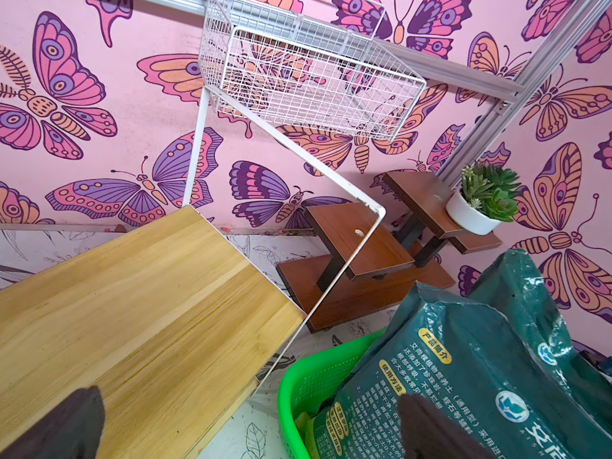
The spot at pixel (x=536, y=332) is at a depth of 34.3 centimetres.
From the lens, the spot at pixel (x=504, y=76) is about 72.8 centimetres away.
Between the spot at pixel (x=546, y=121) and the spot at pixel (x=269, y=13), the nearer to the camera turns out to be the spot at pixel (x=269, y=13).
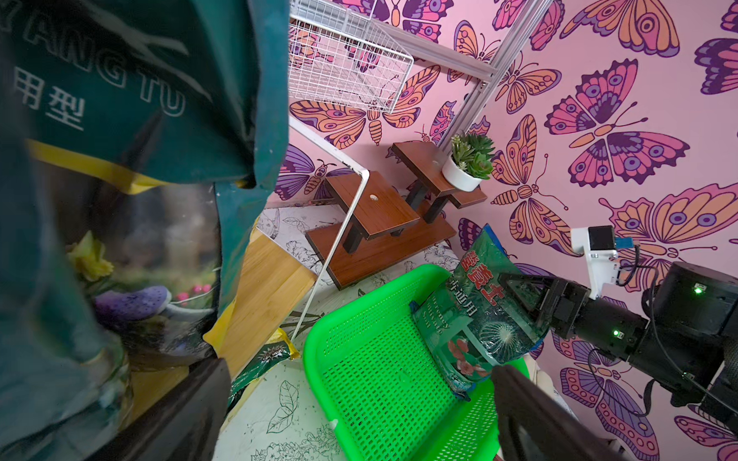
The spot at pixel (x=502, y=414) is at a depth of 9.5 centimetres.
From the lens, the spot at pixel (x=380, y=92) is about 60.2 centimetres away.
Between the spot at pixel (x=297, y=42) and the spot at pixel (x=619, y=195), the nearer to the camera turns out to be the spot at pixel (x=297, y=42).
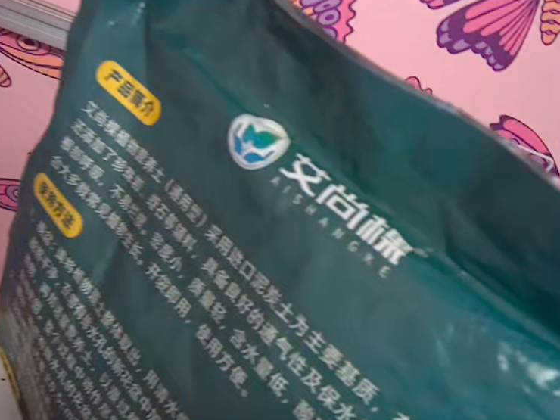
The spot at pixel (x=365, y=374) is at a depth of 13.2 centimetres.
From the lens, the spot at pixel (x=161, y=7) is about 16.5 centimetres away.
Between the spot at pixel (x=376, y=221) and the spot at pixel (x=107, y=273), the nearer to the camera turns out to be the spot at pixel (x=376, y=221).
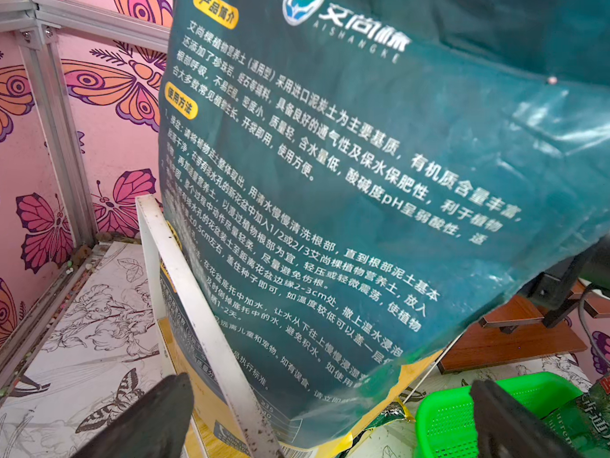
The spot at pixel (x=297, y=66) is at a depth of 11.5 centimetres.
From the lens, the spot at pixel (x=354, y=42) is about 9.9 centimetres away.
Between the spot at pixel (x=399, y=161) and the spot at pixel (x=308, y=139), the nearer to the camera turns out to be the spot at pixel (x=399, y=161).
